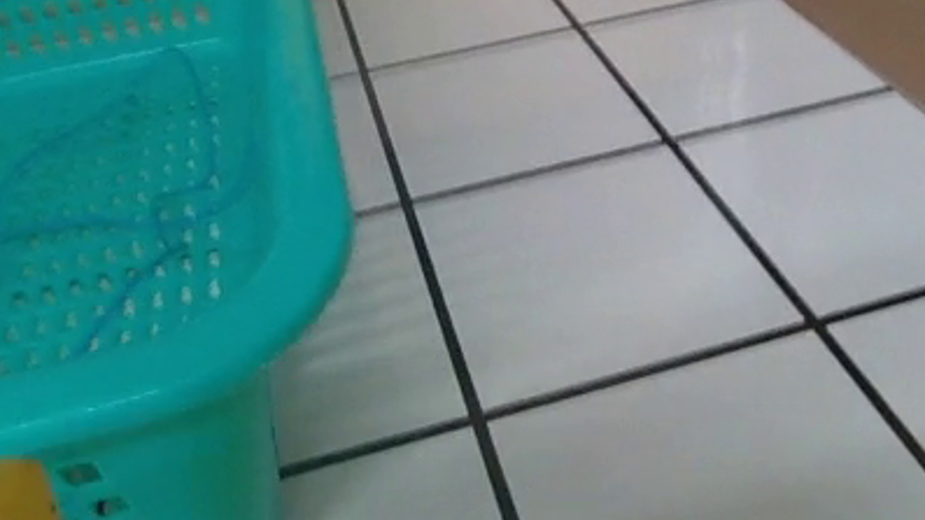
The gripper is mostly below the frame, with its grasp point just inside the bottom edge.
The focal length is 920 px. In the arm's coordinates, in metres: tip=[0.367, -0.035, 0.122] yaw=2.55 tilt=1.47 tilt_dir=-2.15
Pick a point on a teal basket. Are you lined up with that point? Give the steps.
Teal basket: at (292, 183)
Going straight down, the gripper lands: below the image
Error right in the image: about -0.037 m
Error up in the image: about 0.069 m
Image right, in the arm's axes = (cos(yaw), sin(yaw)) = (cos(2.55), sin(2.55)) = (-0.830, 0.558)
Image up, in the arm's axes = (-sin(yaw), cos(yaw)) = (-0.558, -0.830)
Move = error right * image right + error up * image up = -0.037 * (-0.830, 0.558) + 0.069 * (-0.558, -0.830) = (-0.008, -0.078) m
New position = tip + move = (0.367, -0.035) + (-0.008, -0.078) = (0.359, -0.113) m
Length of the move = sqrt((-0.008)^2 + (-0.078)^2) = 0.078 m
Lined up (within 0.02 m)? 0.078 >= 0.02, so no
